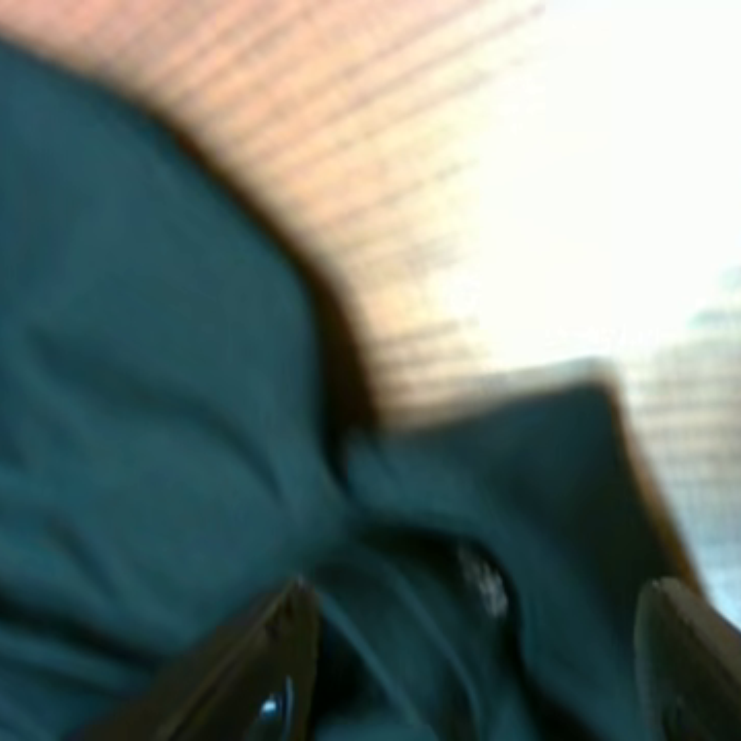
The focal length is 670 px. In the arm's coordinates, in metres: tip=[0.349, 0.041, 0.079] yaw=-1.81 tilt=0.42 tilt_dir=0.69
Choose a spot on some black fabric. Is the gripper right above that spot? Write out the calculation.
Black fabric: pixel (89, 476)
Where the gripper would land: (586, 447)
Offset right in the picture ≈ -0.172 m
Offset up in the picture ≈ -0.029 m
Picture right, in the arm's axes = (cos(yaw), sin(yaw)) = (cos(-1.81), sin(-1.81)) = (-0.237, -0.972)
Picture up, in the arm's axes = (-sin(yaw), cos(yaw)) = (0.972, -0.237)
Move = offset right * picture right + offset up * picture up = -0.172 * (-0.237, -0.972) + (-0.029) * (0.972, -0.237) = (0.013, 0.174) m
Goal = tip + move = (0.349, 0.041) + (0.013, 0.174) = (0.362, 0.215) m
Length of the move = sqrt(0.013^2 + 0.174^2) = 0.174 m
Lined up (within 0.02 m)? 0.174 >= 0.02, so no
